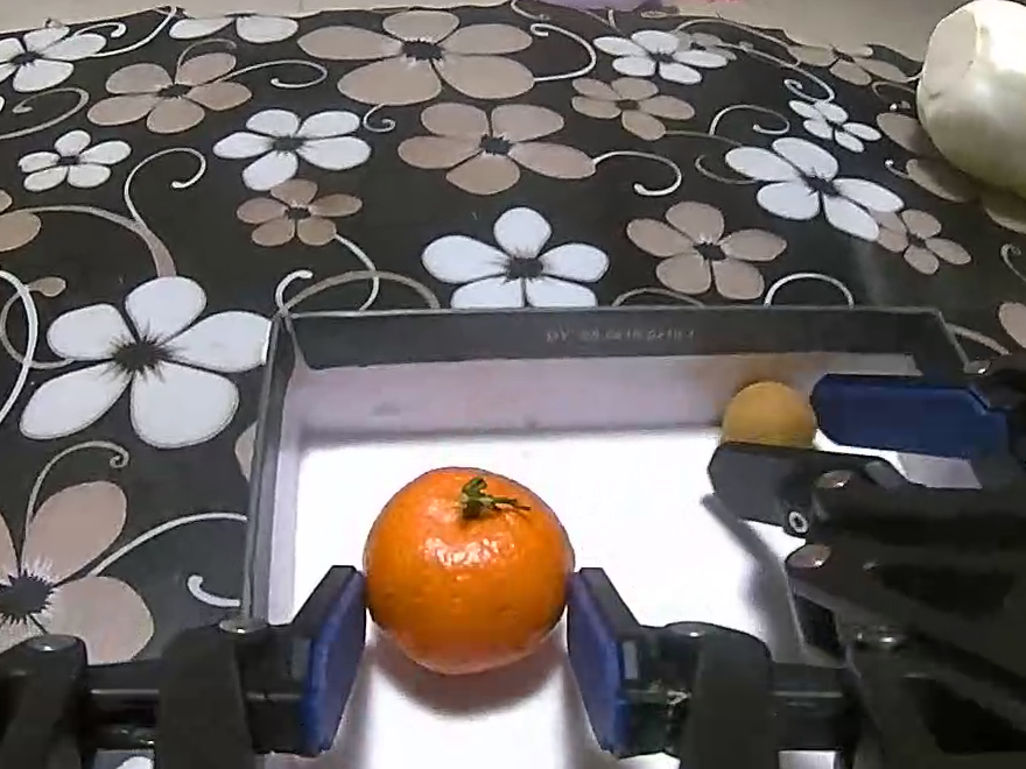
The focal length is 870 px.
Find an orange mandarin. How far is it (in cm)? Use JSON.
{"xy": [470, 571], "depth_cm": 14.9}
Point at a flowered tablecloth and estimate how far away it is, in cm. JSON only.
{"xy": [121, 214], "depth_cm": 28.6}
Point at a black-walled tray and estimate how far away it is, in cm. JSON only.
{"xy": [587, 336], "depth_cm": 20.8}
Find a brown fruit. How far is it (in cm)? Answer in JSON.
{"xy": [767, 413], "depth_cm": 21.2}
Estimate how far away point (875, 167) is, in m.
0.353
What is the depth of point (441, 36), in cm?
39.6
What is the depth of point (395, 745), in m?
0.170
